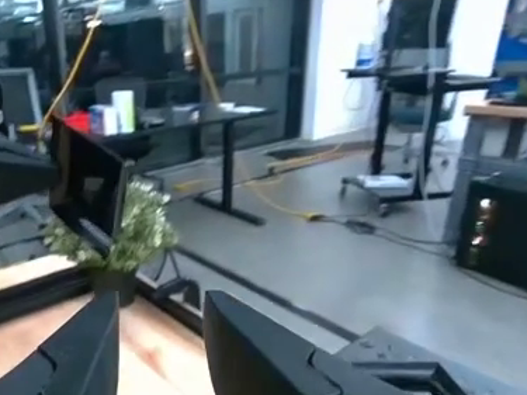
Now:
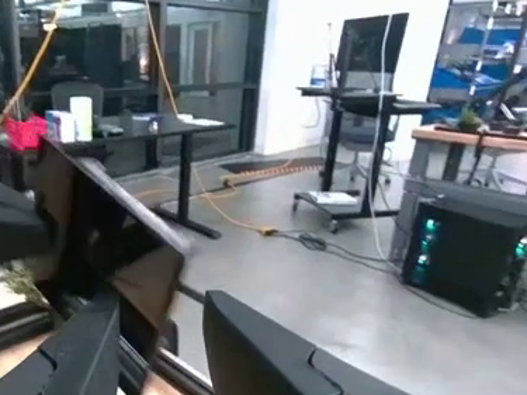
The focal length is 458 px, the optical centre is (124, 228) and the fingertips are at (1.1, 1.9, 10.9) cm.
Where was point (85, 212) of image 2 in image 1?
[81, 164]
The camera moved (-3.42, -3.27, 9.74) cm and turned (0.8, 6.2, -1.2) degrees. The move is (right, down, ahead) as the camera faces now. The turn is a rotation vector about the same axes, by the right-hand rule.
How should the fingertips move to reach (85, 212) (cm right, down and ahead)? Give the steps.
Same point in image 1: (81, 164)
Lens distortion: small
Without the rotation = (81, 164) rotated by (-0.8, -6.2, 1.2) degrees = (32, 168)
Parallax in x = 32 - 85 = -53 px
Pixels from centre = 32 - 124 = -92 px
Depth = (focal length * move right - pixels from centre * move ahead) / parallax = (458 * (-3.42) - (-92) * 9.74) / (-53) = (-1566.36 - (-896.08)) / (-53) = -670.28 / (-53) = 12.6 cm
Right of the camera = (x - centre x) * depth / focal length = (85 - 124) * 12.6 / 458 = -1.1 cm
Down from the camera = (y - centre y) * depth / focal length = (212 - 228) * 12.6 / 458 = -0.4 cm
From the fingertips = (right, down, depth) - fingertips = (-1.1, -0.4, 12.6) - (1.1, 1.9, 10.9) = (-2.2, -2.3, 1.7) cm
If I closed now, would that point be between the fingertips? no
